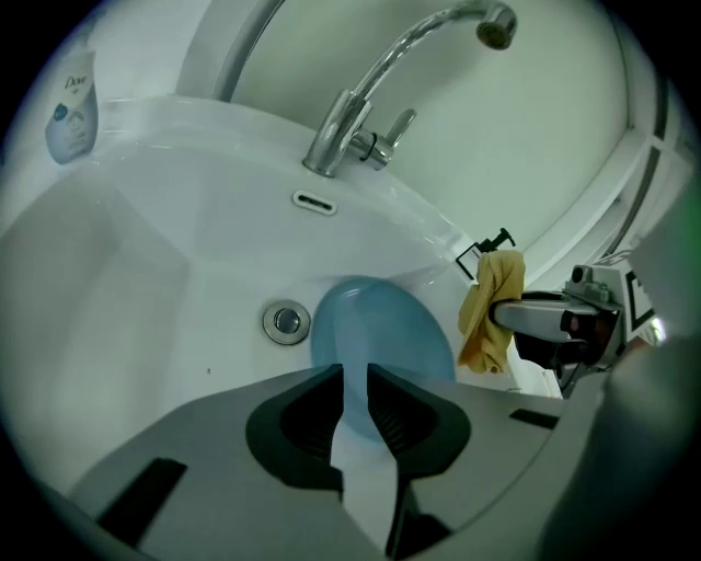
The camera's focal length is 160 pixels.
- Please tell me the depth of the spot at pixel column 487, row 156 as seen from the camera. Round it.
- 36 cm
- I need to know which is nearer the camera, the spot at pixel column 294, row 358 or the spot at pixel column 232, row 351.
- the spot at pixel column 232, row 351
- distance camera the spot at pixel column 215, row 215
Round it.
- 16 cm
- Where along the depth axis is the spot at pixel column 251, row 142, counting from the camera? Round it.
- 16 cm
